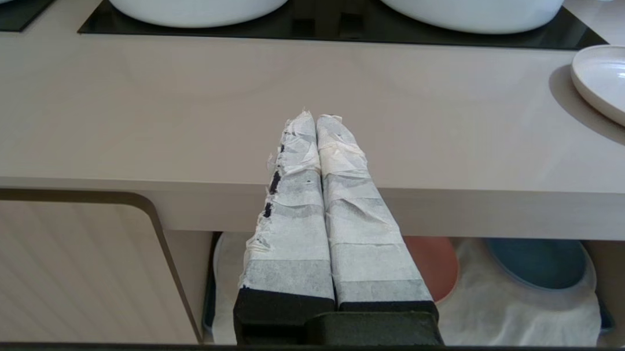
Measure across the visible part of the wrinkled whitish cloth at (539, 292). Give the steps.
True size ≈ 27.5 cm
Endpoints: (452, 292), (594, 293)
Apparent size = sqrt((594 - 452)^2 + (293 - 292)^2) = 142 px
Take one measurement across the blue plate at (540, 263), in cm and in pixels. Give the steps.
True size ≈ 17.5 cm
Endpoints: (499, 263), (586, 265)
Apparent size = sqrt((586 - 499)^2 + (265 - 263)^2) = 87 px
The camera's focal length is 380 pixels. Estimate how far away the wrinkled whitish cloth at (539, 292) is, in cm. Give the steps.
Distance from the camera = focal length * true size / apparent size = 380 * 27.5 / 142 = 73.6 cm
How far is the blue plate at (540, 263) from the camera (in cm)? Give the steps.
Distance from the camera = focal length * true size / apparent size = 380 * 17.5 / 87 = 76.4 cm
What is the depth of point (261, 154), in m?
0.39
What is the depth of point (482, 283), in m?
0.75
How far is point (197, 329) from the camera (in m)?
0.65
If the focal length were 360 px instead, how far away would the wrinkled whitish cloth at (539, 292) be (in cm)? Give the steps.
Distance from the camera = focal length * true size / apparent size = 360 * 27.5 / 142 = 69.7 cm
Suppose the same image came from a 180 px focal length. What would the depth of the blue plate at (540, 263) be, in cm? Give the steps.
Distance from the camera = focal length * true size / apparent size = 180 * 17.5 / 87 = 36.2 cm
